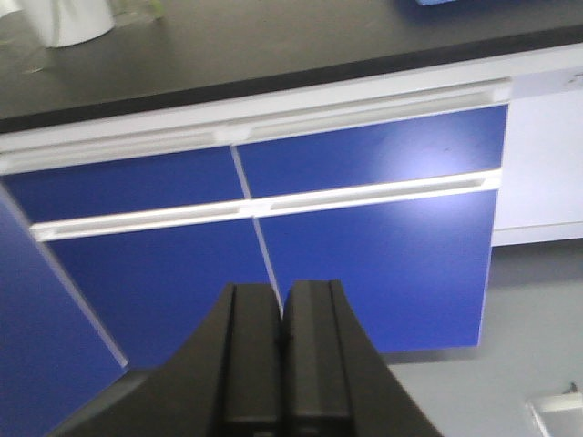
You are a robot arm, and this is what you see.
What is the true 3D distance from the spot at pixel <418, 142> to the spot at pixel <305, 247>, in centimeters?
About 26.4 centimeters.
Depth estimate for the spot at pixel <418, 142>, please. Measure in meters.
About 0.639 meters.
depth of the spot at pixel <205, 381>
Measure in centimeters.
About 7.7 centimeters.
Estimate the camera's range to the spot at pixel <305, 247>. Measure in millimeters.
About 775 millimeters.
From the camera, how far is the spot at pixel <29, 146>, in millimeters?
About 658 millimeters.
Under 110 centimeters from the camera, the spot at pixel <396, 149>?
Yes.
